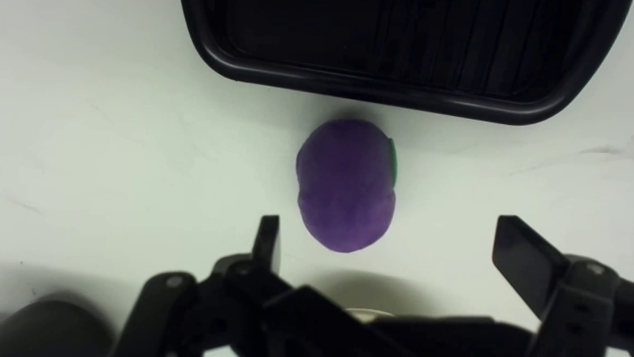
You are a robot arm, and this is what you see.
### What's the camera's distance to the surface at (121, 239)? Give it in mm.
I'd estimate 320 mm.

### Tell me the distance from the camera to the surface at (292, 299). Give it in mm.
It's 94 mm away.

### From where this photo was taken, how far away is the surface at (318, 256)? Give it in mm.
Looks like 310 mm.

